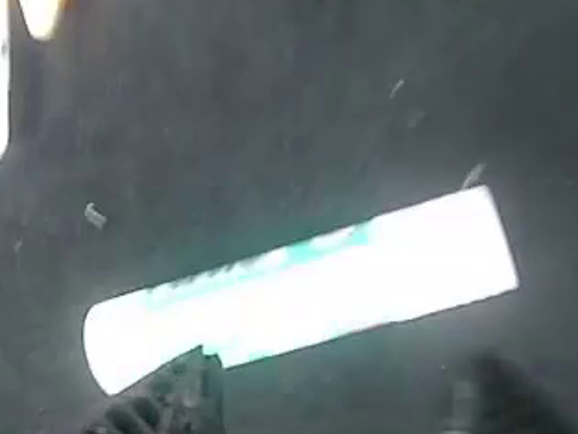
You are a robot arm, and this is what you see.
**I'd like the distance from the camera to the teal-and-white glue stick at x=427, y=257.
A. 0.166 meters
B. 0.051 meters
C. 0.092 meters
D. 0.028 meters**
A

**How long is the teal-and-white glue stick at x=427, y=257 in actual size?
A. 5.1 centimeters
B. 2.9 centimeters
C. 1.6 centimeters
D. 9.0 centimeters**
D

